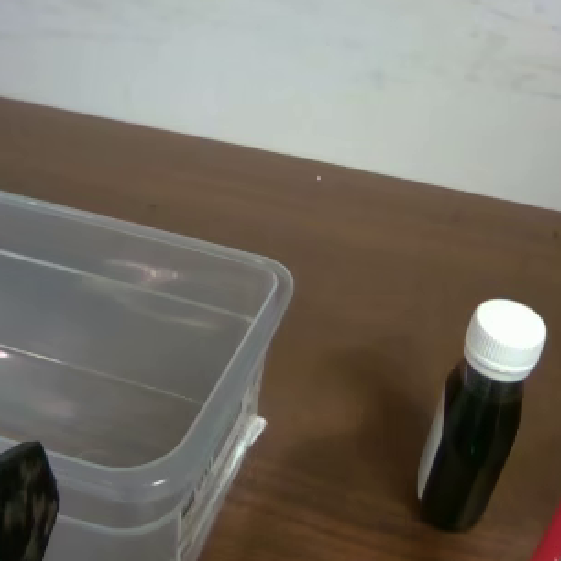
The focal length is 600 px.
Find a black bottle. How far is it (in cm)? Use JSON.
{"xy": [479, 413], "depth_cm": 24.3}
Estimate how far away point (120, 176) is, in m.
0.55
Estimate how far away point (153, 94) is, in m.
0.64
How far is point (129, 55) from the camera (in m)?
0.62
